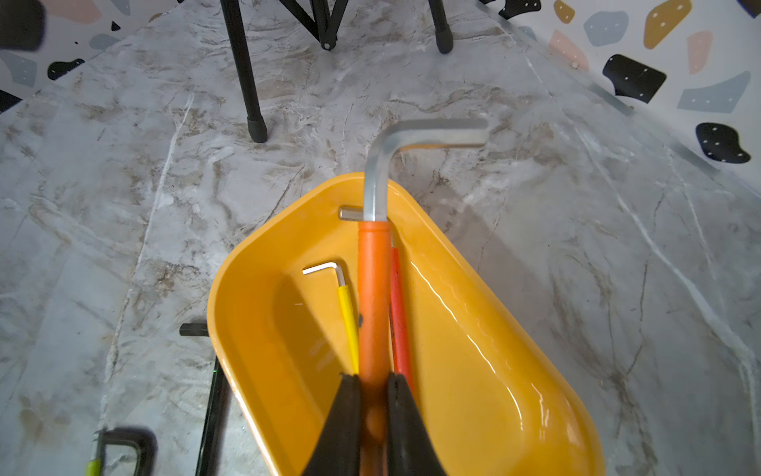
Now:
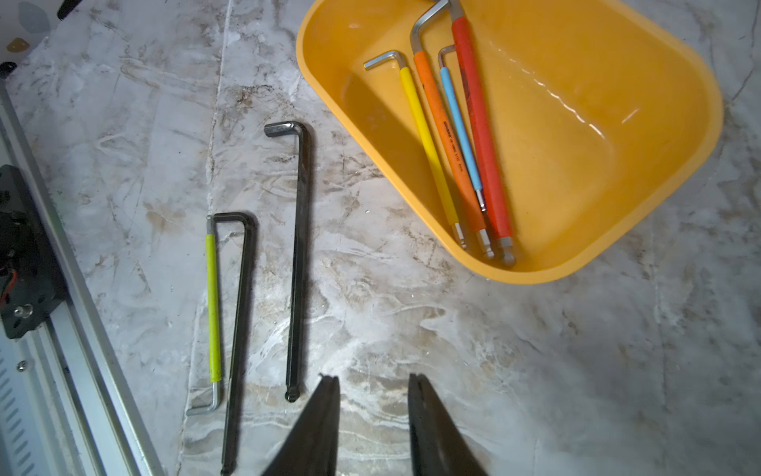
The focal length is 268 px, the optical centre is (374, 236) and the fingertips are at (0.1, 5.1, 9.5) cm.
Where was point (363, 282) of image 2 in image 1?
out of view
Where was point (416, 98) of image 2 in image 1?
[353, 325]
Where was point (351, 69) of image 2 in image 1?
[285, 271]
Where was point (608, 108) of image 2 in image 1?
[522, 378]
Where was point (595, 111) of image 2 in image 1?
[509, 372]
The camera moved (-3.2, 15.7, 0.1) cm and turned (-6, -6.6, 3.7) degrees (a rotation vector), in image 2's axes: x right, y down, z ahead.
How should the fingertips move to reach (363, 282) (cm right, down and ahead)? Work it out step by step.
Match in image 1: out of view, so can't triangulate
Estimated depth ≈ 22.1 cm
Right of the camera ≈ -1.0 cm
Down from the camera ≈ 3.5 cm
From the fingertips = (right, down, depth) - fingertips = (-1.0, 3.5, 22.1) - (0.1, 5.1, 9.5) = (-1.1, -1.6, 12.6) cm
Between the fingers? no
